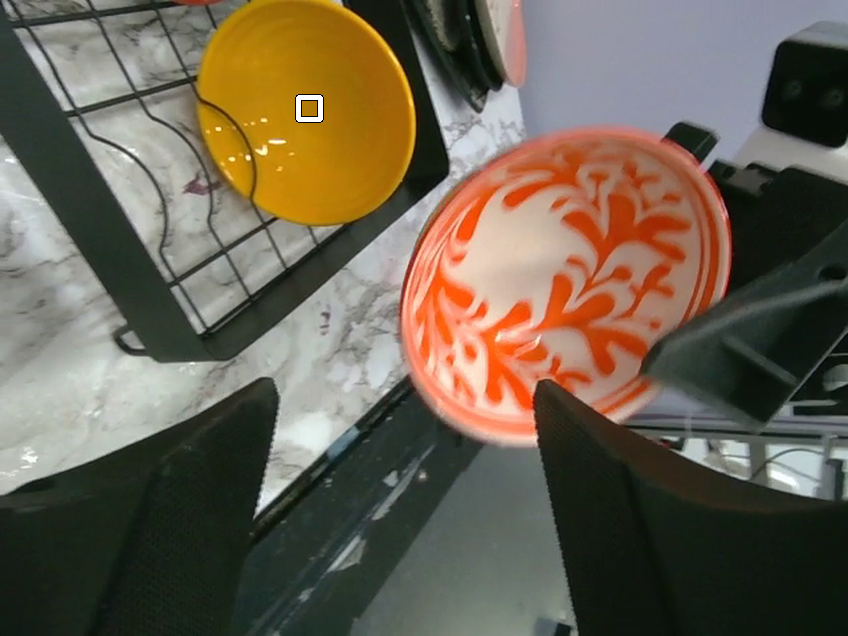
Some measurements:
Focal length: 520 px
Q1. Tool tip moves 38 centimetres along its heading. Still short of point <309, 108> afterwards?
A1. Nope

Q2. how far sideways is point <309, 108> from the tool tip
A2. Left 6.3 centimetres

